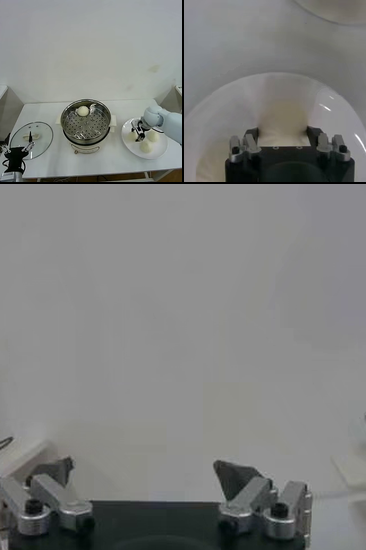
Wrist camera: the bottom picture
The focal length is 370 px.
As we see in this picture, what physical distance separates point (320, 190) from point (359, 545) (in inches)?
21.52

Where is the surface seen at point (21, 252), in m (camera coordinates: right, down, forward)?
(-0.317, -0.224, 0.696)

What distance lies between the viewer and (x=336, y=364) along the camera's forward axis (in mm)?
669

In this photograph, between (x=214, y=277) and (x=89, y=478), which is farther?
(x=89, y=478)

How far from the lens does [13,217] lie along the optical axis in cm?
69.3

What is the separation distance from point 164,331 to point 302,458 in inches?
13.12

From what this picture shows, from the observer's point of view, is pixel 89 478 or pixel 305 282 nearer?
pixel 305 282

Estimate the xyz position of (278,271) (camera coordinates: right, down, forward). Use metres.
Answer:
(0.158, -0.161, 0.663)

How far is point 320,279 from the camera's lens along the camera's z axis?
2.161 ft

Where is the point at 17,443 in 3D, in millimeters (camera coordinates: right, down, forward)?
(-326, 149, 693)

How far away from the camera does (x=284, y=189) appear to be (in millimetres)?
651

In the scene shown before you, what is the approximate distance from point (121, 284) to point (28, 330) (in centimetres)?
20.8

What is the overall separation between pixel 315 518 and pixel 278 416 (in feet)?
0.57

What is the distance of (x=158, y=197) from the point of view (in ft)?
2.19

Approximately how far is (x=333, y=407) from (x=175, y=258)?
0.38 meters

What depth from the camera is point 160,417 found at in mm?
700

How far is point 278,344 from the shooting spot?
673mm

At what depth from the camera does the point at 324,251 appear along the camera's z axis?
25.76 inches

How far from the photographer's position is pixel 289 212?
0.65 meters

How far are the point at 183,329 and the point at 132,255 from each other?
0.16m
